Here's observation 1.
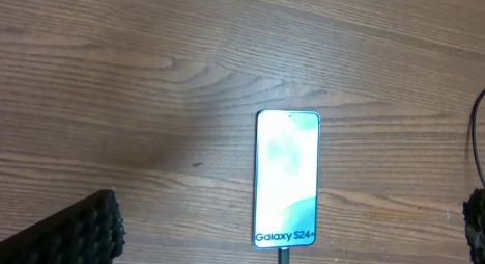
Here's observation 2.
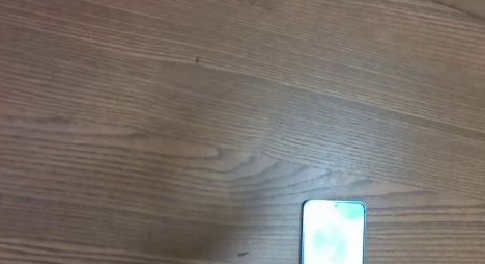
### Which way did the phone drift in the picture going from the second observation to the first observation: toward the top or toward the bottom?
Toward the top.

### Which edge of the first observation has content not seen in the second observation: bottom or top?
Bottom.

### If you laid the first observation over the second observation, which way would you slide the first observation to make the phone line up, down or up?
Down.

